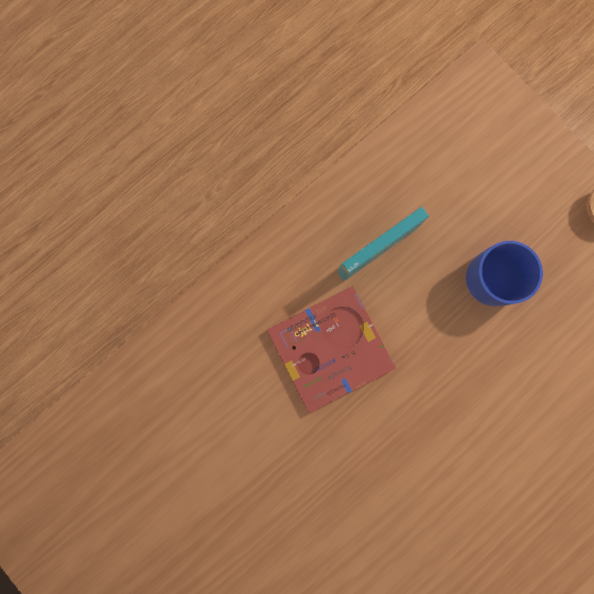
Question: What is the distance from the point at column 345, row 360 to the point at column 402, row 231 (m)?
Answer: 0.144 m

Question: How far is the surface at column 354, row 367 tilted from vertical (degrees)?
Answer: 90°

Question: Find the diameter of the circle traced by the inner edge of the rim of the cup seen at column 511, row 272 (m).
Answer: 0.057 m

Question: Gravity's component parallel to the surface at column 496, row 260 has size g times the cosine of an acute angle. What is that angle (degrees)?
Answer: 90°

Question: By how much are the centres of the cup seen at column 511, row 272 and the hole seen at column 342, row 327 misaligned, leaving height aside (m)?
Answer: 0.171 m

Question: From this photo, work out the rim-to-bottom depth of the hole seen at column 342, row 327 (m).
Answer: 0.004 m

